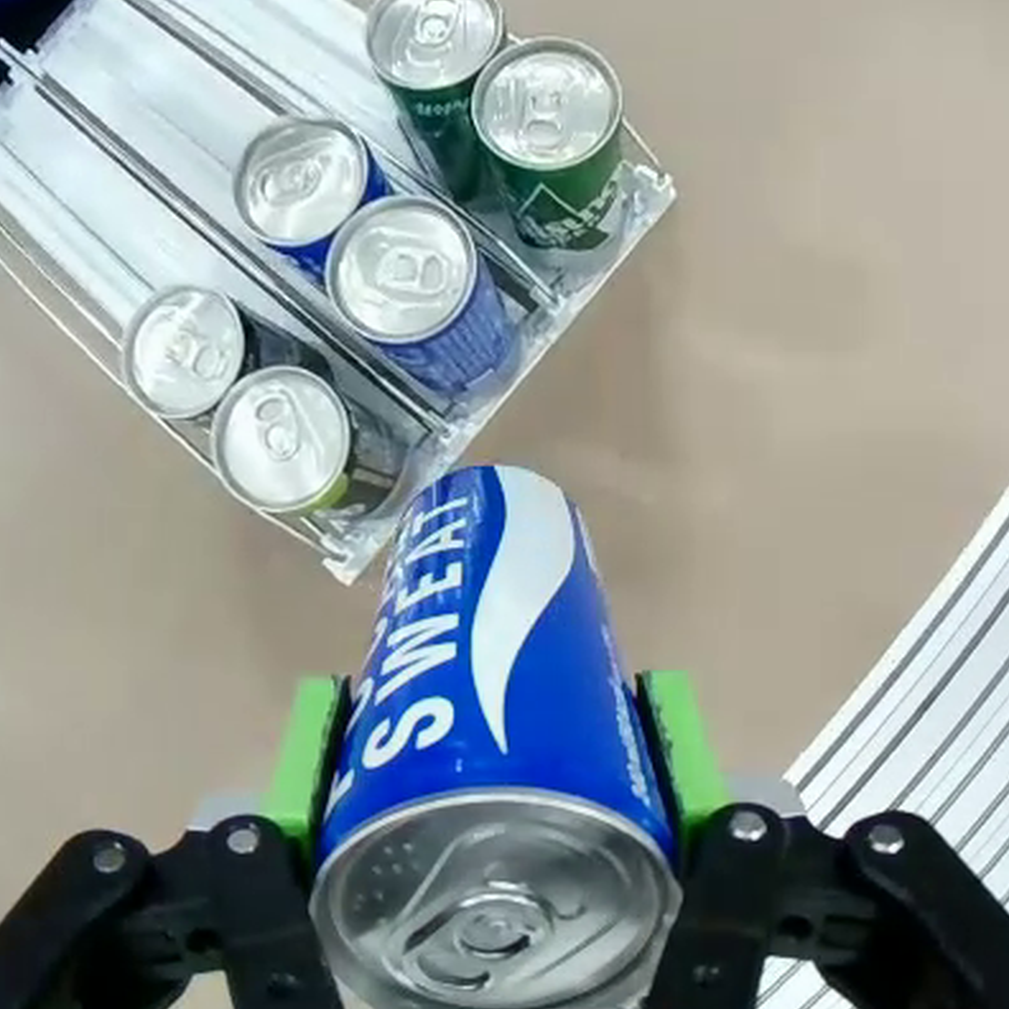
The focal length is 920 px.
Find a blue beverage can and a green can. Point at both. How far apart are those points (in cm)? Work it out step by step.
Blue beverage can: at (498, 839), depth ≈ 9.9 cm
Green can: at (549, 105), depth ≈ 30.4 cm
Gap in the image plane ≈ 16.1 cm
Depth gap = 30.4 - 9.9 = 20.5 cm
Total distance = √(gap in the image plane² + depth gap²) = √(16.1² + 20.5²) = 26.1 cm
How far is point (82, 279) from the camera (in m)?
0.470
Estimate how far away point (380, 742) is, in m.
0.112
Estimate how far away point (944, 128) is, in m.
0.426
